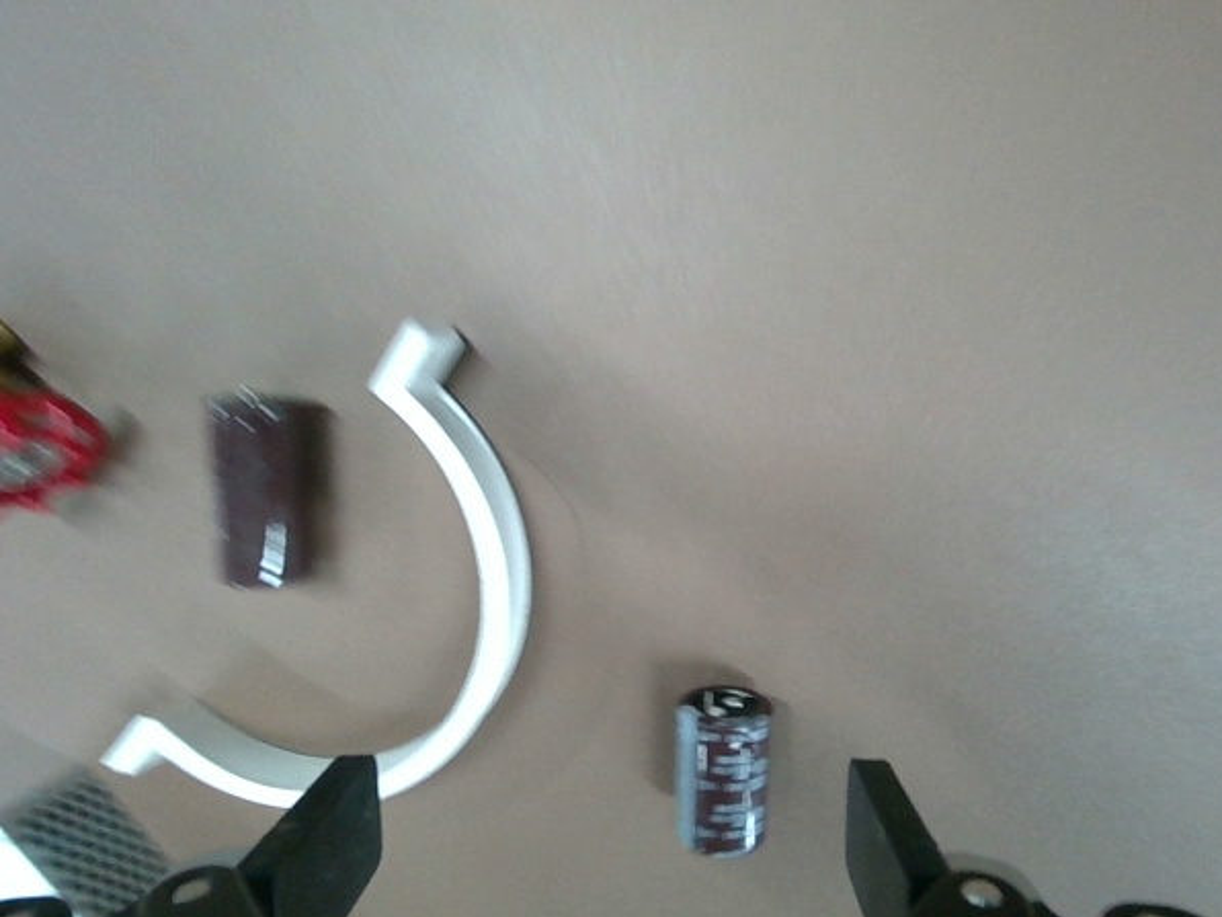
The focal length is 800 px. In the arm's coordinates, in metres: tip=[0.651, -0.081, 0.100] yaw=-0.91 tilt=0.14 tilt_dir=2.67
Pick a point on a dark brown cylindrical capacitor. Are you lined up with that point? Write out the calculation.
Dark brown cylindrical capacitor: at (722, 723)
Spot straight below the gripper: (671, 638)
Offset right in the picture ≈ 0.018 m
Offset up in the picture ≈ -0.021 m
Picture right, in the arm's axes = (cos(yaw), sin(yaw)) = (cos(-0.91), sin(-0.91)) = (0.614, -0.790)
Picture up, in the arm's axes = (-sin(yaw), cos(yaw)) = (0.790, 0.614)
Move = offset right * picture right + offset up * picture up = 0.018 * (0.614, -0.790) + (-0.021) * (0.790, 0.614) = (-0.006, -0.027) m
Goal = tip + move = (0.651, -0.081) + (-0.006, -0.027) = (0.645, -0.108) m
Distance to move = sqrt((-0.006)^2 + (-0.027)^2) = 0.028 m
Lined up (within 0.02 m)? 0.028 >= 0.02, so no
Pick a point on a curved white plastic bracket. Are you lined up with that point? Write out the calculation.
Curved white plastic bracket: at (208, 747)
Spot straight below the gripper: (671, 638)
Offset right in the picture ≈ -0.168 m
Offset up in the picture ≈ -0.040 m
Picture right, in the arm's axes = (cos(yaw), sin(yaw)) = (cos(-0.91), sin(-0.91)) = (0.614, -0.790)
Picture up, in the arm's axes = (-sin(yaw), cos(yaw)) = (0.790, 0.614)
Move = offset right * picture right + offset up * picture up = -0.168 * (0.614, -0.790) + (-0.040) * (0.790, 0.614) = (-0.135, 0.108) m
Goal = tip + move = (0.651, -0.081) + (-0.135, 0.108) = (0.516, 0.027) m
Distance to move = sqrt((-0.135)^2 + 0.108^2) = 0.173 m
Lined up (within 0.02 m)? 0.173 >= 0.02, so no
